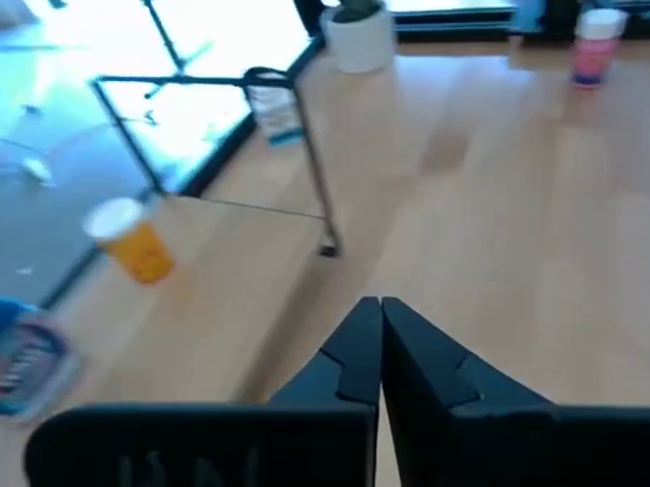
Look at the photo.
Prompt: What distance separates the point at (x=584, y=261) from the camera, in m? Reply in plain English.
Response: The range from the camera to the point at (x=584, y=261) is 0.371 m.

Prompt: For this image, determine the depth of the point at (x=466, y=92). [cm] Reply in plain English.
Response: Looking through the camera, the point at (x=466, y=92) is about 60.4 cm away.

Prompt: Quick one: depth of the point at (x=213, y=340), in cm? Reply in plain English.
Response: The point at (x=213, y=340) is at a depth of 34.4 cm.

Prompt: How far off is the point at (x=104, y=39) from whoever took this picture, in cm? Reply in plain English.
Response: The point at (x=104, y=39) has a depth from the camera of 342.7 cm.

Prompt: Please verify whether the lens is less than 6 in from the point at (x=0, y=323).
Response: no

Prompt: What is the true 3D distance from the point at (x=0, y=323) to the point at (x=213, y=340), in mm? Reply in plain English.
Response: The point at (x=213, y=340) lies at a distance from the point at (x=0, y=323) of about 141 mm.

